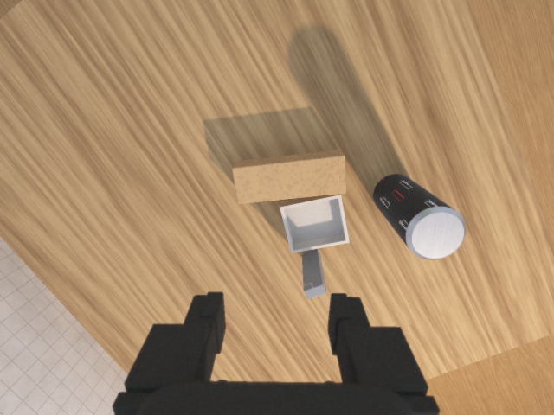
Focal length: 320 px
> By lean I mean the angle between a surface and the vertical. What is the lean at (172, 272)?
approximately 90°
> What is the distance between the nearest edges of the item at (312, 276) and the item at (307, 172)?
approximately 8.9 centimetres
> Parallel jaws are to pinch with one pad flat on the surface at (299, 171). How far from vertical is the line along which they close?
approximately 0°
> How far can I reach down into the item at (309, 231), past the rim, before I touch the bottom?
approximately 2.0 centimetres
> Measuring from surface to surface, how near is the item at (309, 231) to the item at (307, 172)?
approximately 0.7 centimetres
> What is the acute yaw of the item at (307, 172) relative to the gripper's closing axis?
approximately 8°
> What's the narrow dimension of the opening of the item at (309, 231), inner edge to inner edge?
approximately 5.9 centimetres
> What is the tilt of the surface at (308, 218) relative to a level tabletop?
approximately 0°
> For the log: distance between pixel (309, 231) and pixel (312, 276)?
approximately 7.0 centimetres
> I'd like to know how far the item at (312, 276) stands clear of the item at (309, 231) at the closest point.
approximately 1.2 centimetres
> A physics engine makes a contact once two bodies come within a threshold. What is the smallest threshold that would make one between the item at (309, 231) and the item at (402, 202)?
approximately 4.1 centimetres
